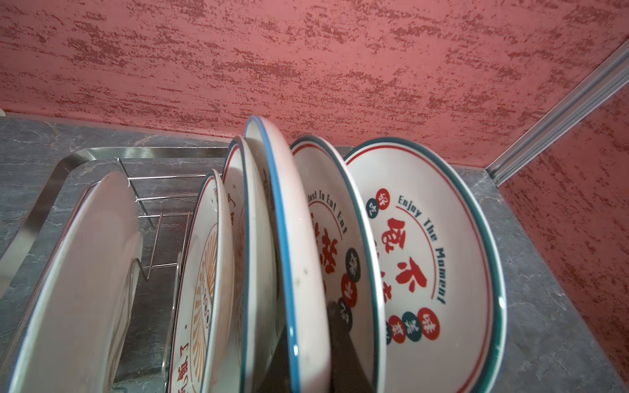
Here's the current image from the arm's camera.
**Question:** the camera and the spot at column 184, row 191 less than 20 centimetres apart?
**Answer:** No

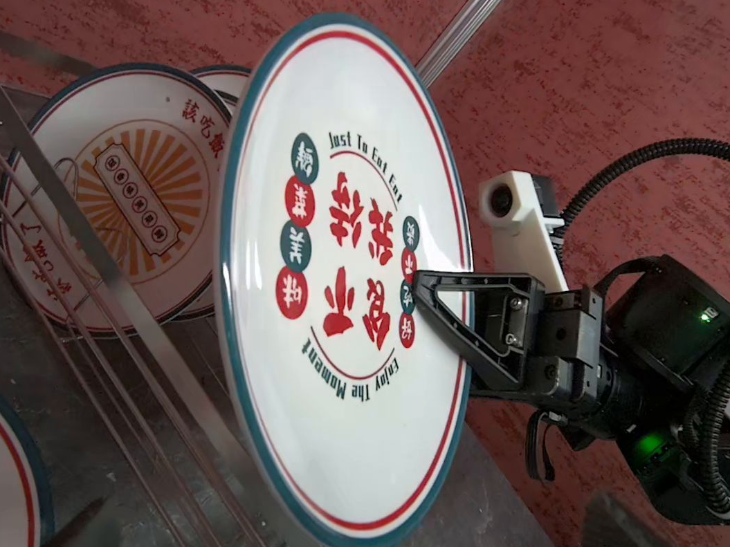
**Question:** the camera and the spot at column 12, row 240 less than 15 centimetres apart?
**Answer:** No

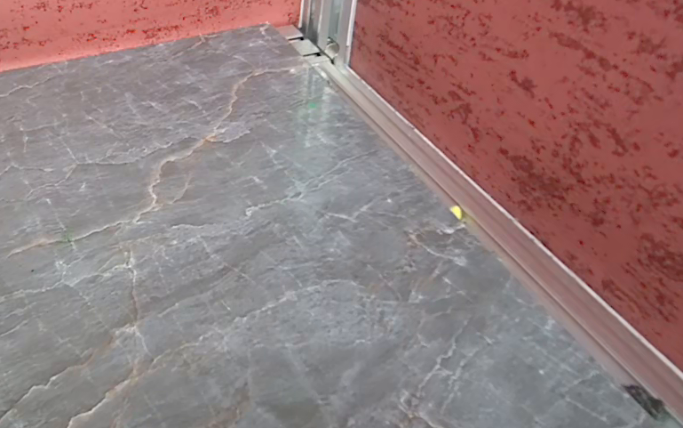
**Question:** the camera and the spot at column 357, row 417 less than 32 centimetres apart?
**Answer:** Yes

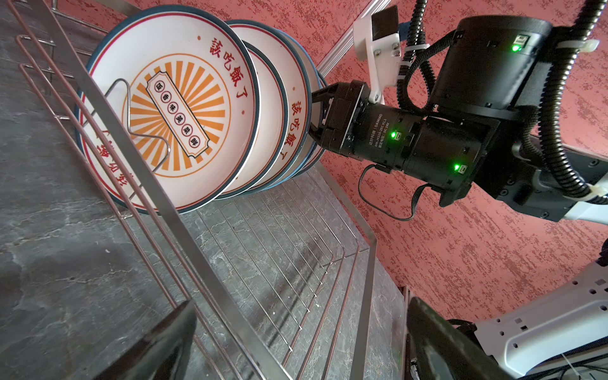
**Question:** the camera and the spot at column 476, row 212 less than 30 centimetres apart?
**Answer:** No

